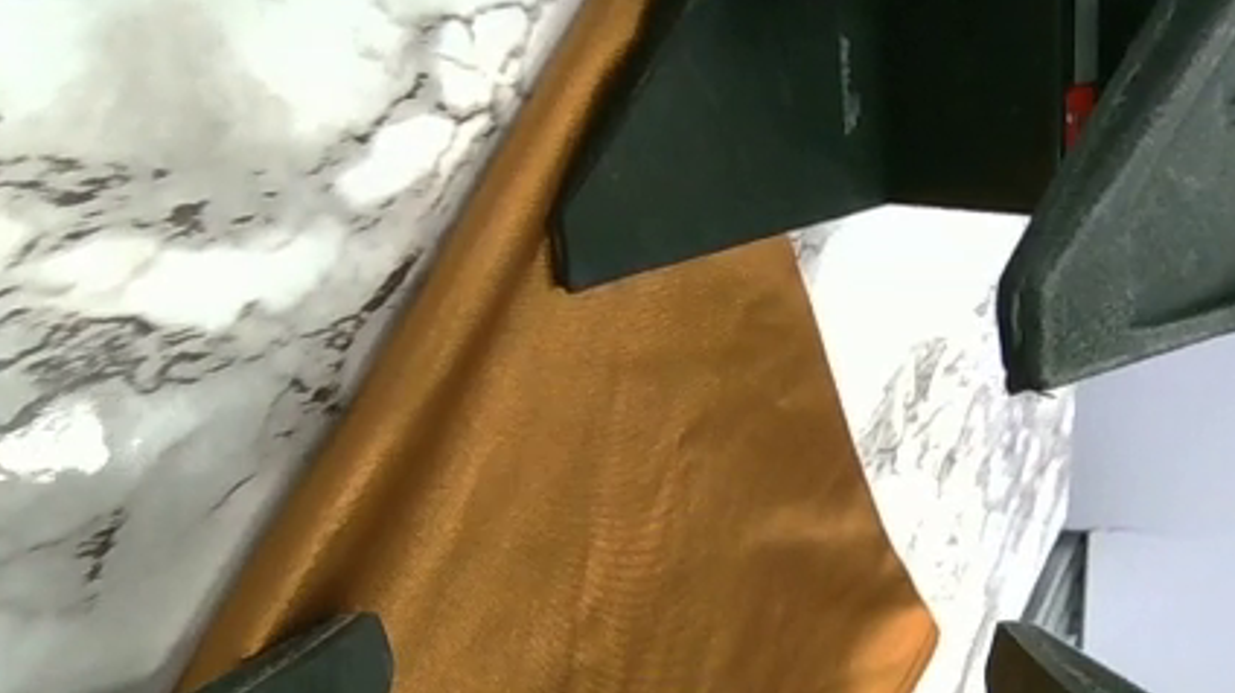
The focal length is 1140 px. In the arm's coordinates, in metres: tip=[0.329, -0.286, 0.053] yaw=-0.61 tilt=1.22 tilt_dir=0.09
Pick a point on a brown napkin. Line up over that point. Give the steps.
Brown napkin: at (595, 502)
Where the gripper would land: (440, 614)
Error right in the picture ≈ 0.044 m
Error up in the picture ≈ 0.007 m
Picture right, in the arm's axes = (cos(yaw), sin(yaw)) = (cos(-0.61), sin(-0.61)) = (0.820, -0.573)
Picture up, in the arm's axes = (-sin(yaw), cos(yaw)) = (0.573, 0.820)
Move = error right × picture right + error up × picture up = 0.044 × (0.820, -0.573) + 0.007 × (0.573, 0.820) = (0.040, -0.019) m
New position = tip + move = (0.329, -0.286) + (0.040, -0.019) = (0.369, -0.305) m
Length of the move = √(0.040² + (-0.019)²) = 0.044 m
Lined up before the move (within 0.02 m)? 0.044 ≥ 0.02, so no
